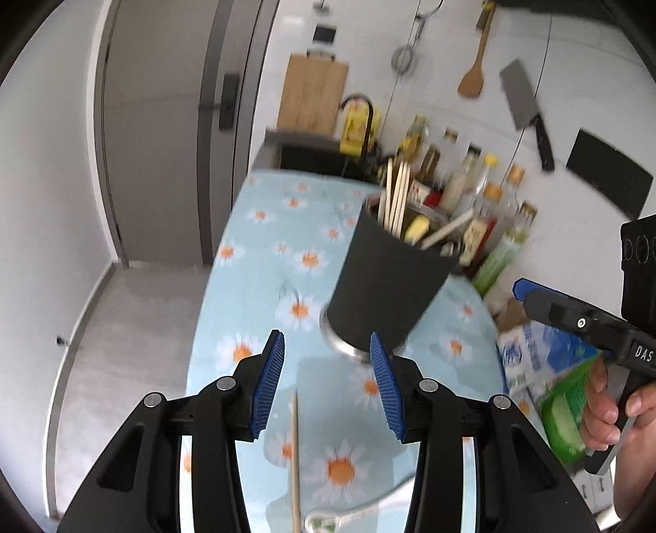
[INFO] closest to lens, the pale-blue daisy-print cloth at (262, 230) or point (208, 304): point (208, 304)
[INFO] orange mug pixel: orange mug not visible
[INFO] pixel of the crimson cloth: crimson cloth not visible
